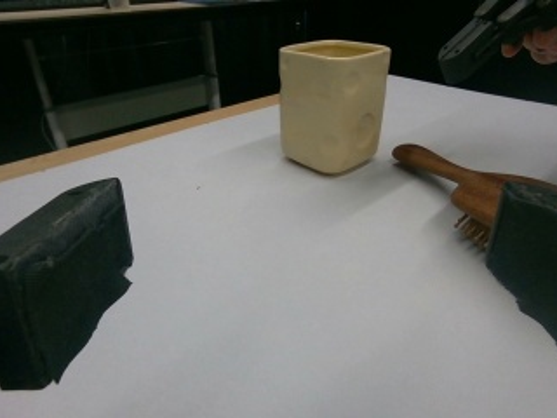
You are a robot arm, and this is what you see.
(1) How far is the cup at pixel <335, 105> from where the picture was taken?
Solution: 32.0 cm
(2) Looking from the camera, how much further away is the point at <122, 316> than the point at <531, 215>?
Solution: 14.5 cm
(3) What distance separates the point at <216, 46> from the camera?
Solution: 197.0 cm
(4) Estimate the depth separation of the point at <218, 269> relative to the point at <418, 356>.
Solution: 6.0 cm
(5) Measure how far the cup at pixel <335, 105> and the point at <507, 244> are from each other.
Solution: 26.0 cm
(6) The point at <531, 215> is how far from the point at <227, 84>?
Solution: 219.5 cm
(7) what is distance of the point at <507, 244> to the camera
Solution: 7.8 cm
